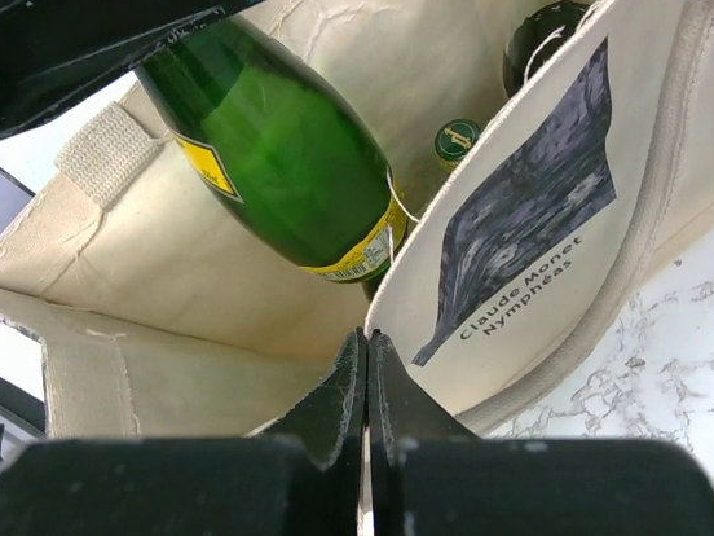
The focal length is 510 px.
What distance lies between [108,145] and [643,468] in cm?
24.4

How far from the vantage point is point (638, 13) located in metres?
0.133

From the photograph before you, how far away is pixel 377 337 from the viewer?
5.45 inches

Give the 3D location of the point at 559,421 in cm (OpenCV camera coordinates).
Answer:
(15.1, 11.5, 36.9)

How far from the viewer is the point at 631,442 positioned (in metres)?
0.033

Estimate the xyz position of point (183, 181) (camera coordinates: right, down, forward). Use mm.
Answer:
(-84, -41, 247)

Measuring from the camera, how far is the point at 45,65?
12.8cm

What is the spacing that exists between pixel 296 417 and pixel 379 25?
20.9 centimetres

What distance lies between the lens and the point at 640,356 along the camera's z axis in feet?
1.179

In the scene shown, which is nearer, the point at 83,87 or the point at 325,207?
the point at 83,87

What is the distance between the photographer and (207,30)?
15.7cm

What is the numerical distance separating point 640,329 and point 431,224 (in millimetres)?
301

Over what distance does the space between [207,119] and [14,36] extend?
59 mm

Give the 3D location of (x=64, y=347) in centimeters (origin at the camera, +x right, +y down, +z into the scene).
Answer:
(-12.0, 3.3, 20.9)

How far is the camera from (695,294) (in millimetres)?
356

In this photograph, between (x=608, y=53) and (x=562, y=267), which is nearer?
(x=608, y=53)

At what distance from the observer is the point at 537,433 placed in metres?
0.375

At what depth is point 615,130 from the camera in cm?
16.7

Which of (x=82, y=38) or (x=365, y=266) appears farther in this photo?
(x=365, y=266)

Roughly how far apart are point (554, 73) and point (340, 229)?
0.106m

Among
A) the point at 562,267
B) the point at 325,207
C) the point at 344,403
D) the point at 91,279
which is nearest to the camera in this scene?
the point at 344,403

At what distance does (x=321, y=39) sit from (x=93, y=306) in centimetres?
17.0

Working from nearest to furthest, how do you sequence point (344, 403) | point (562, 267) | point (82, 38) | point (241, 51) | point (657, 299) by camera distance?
point (344, 403), point (82, 38), point (241, 51), point (562, 267), point (657, 299)
